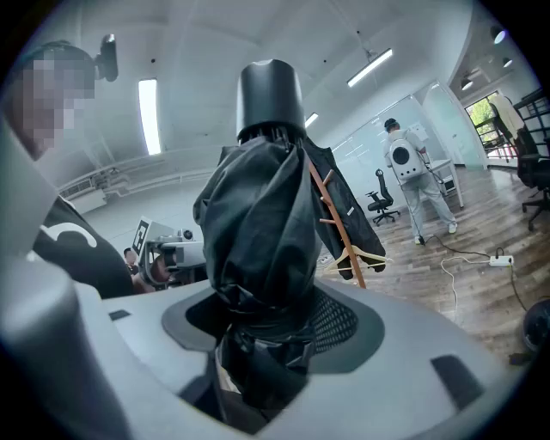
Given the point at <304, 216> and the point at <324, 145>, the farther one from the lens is the point at <324, 145>.
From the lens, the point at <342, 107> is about 3.0 metres away.
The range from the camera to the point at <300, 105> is 0.1 metres.
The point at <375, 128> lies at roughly 2.6 metres from the camera.
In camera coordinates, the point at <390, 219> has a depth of 2.4 metres.
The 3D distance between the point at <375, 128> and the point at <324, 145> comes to 1.7 metres.
